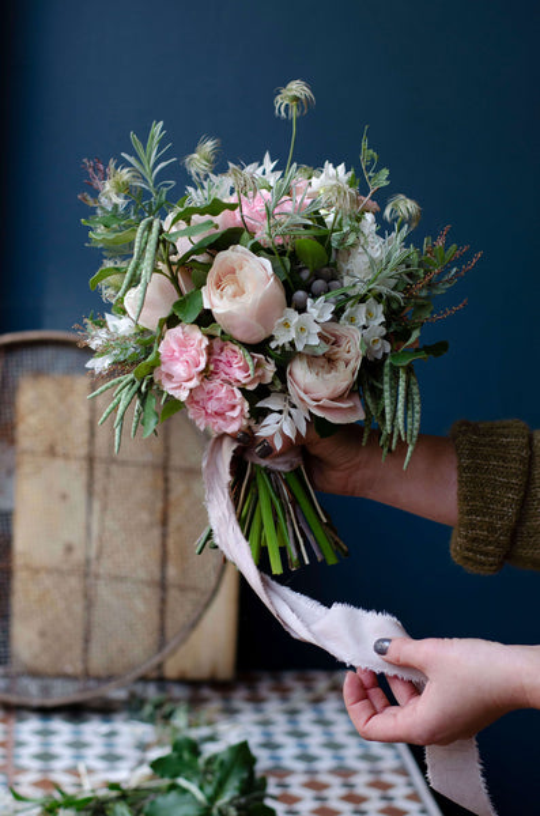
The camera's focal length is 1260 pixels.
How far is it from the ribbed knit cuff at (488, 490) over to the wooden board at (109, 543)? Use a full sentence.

The direct distance between the ribbed knit cuff at (488, 490) and the wooden board at (109, 543) works out to 64.5 centimeters.

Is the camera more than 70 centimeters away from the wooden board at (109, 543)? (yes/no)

yes

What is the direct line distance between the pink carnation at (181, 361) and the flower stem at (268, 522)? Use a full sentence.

The segment joining the pink carnation at (181, 361) and the flower stem at (268, 522) has a length of 17.3 centimeters.

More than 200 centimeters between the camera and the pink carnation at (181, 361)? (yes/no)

no

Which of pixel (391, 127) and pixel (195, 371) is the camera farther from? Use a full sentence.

Given pixel (391, 127) and pixel (195, 371), the farther one from the lens is pixel (391, 127).

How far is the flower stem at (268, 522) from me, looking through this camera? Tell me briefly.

The depth of the flower stem at (268, 522) is 105.6 centimeters.

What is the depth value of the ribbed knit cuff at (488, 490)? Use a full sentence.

The ribbed knit cuff at (488, 490) lies at roughly 105.6 centimeters from the camera.

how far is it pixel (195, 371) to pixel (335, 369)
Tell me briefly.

As the crow flies, pixel (195, 371) to pixel (335, 369) is 10.9 centimeters.

